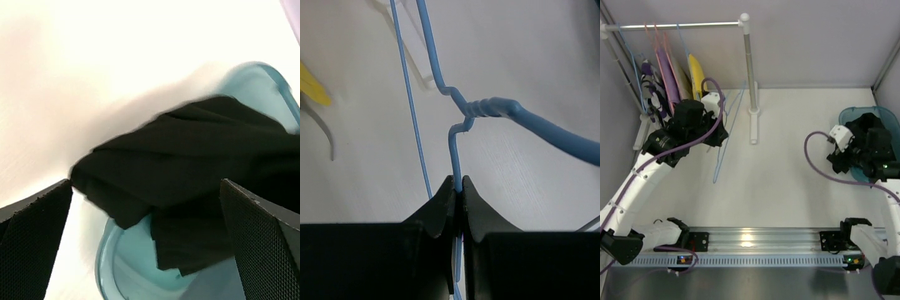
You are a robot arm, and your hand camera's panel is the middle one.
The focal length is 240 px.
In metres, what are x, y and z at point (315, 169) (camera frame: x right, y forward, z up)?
(-0.219, 0.400, -0.032)

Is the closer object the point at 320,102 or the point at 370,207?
the point at 320,102

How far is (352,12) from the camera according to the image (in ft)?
1.411

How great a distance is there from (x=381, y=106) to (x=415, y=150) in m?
0.097

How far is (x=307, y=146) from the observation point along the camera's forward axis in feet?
1.316

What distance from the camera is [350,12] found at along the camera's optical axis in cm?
43.0

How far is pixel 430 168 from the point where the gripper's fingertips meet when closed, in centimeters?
28.1

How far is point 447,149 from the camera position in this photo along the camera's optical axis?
1.421ft

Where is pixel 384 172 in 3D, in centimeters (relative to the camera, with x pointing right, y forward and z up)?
(-11.0, 41.5, -3.9)

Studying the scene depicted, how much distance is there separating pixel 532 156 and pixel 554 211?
112 millimetres

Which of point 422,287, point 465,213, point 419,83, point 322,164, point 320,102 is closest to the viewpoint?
point 422,287

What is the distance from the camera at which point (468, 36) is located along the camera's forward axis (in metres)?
0.457

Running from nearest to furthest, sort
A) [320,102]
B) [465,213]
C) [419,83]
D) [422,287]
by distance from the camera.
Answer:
1. [422,287]
2. [465,213]
3. [320,102]
4. [419,83]

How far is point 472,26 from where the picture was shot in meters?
0.460

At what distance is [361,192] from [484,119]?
248mm

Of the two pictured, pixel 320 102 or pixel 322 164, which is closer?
pixel 320 102

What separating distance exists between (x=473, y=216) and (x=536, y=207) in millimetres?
404

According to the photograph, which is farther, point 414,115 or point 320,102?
point 414,115

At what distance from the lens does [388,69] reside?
1.413 feet

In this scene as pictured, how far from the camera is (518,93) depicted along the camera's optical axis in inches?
18.17

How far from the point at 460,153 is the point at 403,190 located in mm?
119

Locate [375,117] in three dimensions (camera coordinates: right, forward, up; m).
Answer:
(-0.127, 0.421, 0.055)

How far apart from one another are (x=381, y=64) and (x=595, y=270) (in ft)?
1.490

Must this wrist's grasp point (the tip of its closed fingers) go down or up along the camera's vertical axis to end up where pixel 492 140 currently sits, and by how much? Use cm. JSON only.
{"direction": "up", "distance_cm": 3.6}

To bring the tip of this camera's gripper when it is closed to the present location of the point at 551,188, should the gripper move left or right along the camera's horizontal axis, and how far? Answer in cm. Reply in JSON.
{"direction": "right", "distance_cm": 18.6}

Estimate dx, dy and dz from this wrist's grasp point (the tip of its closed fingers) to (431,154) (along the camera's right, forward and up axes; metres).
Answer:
(-0.038, 0.280, 0.011)

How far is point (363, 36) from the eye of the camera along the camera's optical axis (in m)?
0.429
